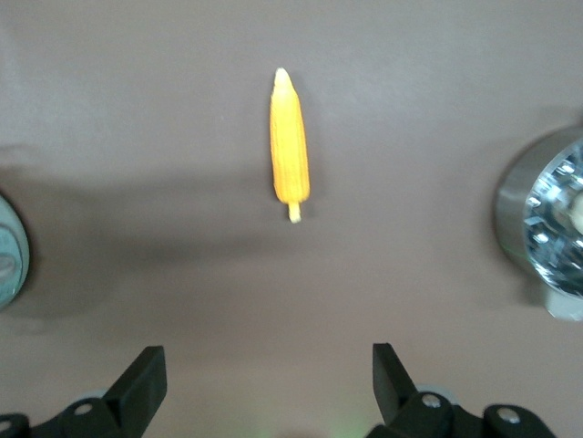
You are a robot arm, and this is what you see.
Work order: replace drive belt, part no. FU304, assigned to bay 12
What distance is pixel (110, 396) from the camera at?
approximately 4.5 in

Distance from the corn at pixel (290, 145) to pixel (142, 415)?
approximately 15.6 in

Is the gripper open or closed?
The gripper is open.

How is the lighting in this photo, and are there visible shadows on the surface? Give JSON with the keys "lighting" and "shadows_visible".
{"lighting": "soft and somewhat dim", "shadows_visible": true}

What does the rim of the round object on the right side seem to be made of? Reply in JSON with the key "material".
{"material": "metal"}

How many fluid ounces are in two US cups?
16 fluid ounces

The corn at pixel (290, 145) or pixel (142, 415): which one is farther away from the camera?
the corn at pixel (290, 145)

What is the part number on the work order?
FU304

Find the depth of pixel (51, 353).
approximately 24.5 in

